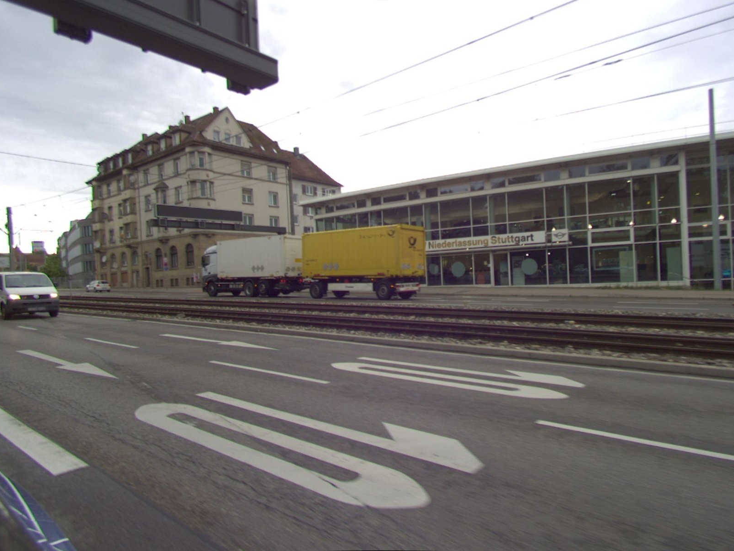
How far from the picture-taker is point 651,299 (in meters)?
21.7

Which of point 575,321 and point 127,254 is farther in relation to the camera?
point 127,254

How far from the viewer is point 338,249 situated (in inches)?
1046

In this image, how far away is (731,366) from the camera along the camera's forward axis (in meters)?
6.54

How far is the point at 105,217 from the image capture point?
2666 inches

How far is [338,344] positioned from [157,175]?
184ft

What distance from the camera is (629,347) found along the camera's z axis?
7.98m

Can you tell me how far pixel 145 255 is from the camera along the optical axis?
61138 millimetres

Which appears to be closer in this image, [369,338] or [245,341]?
[369,338]

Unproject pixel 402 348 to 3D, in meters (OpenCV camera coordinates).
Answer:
(0.77, 1.51, 9.76)

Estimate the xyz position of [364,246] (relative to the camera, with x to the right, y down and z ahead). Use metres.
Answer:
(-0.11, -1.58, 25.37)

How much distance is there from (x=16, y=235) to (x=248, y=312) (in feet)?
108

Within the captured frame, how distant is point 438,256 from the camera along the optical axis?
2512cm

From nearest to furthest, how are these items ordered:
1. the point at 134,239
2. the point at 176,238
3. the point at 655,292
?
the point at 655,292, the point at 176,238, the point at 134,239

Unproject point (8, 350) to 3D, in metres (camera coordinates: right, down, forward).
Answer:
(-8.42, 1.71, 11.13)

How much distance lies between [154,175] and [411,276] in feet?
157

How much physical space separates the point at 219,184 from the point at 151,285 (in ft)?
53.6

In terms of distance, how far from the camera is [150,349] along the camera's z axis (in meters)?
10.6

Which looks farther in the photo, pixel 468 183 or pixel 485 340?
pixel 468 183

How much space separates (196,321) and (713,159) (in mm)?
27377

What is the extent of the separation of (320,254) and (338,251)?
1.49 meters

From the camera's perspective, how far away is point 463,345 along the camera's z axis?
366 inches

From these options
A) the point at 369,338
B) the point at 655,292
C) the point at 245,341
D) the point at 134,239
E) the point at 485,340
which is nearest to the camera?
the point at 485,340
